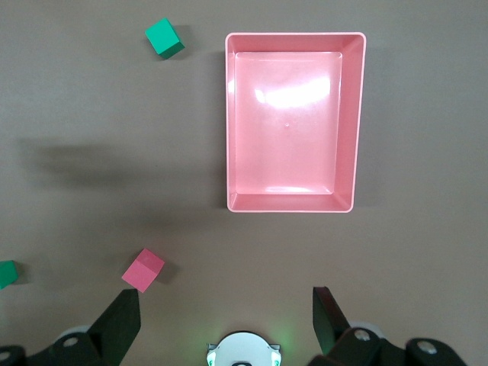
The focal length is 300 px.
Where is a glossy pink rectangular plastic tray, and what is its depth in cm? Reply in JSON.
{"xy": [295, 83], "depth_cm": 60.9}
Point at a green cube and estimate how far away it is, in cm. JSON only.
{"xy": [163, 37], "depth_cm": 55.3}
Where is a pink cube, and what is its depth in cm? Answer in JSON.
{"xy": [145, 270], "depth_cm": 65.0}
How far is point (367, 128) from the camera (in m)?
0.627
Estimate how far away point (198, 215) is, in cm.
68.1
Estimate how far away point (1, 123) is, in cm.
64.3
